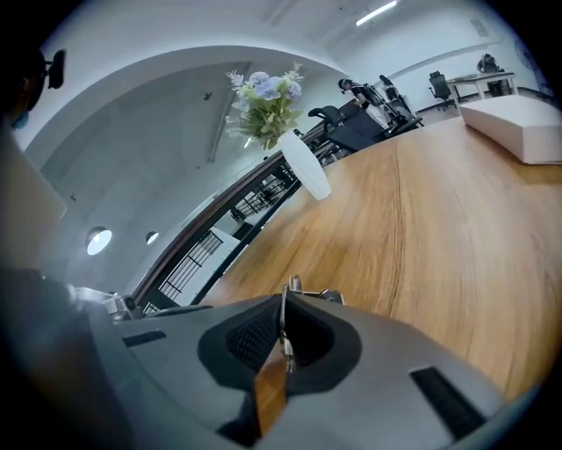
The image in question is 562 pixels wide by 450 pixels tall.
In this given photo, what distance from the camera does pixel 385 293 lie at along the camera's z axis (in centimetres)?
10.8

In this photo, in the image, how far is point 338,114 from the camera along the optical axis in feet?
2.466

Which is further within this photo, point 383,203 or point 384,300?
point 383,203

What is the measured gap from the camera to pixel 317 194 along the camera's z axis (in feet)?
1.231

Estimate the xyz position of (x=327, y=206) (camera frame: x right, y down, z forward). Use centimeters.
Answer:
(11.7, -6.0, 33.5)

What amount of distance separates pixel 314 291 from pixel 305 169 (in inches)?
11.58

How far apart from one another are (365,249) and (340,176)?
0.362 m

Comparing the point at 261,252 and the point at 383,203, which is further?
the point at 261,252

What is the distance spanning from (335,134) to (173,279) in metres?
6.886

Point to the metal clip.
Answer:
(284, 343)

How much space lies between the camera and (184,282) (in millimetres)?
4665

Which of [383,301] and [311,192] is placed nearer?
[383,301]

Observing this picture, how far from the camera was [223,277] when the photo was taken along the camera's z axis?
0.443m

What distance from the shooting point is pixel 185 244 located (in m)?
0.465

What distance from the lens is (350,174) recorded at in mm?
392

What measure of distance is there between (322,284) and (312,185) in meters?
0.273

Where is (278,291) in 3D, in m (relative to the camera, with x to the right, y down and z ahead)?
(-0.008, 0.108, 0.218)

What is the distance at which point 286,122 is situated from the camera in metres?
0.278
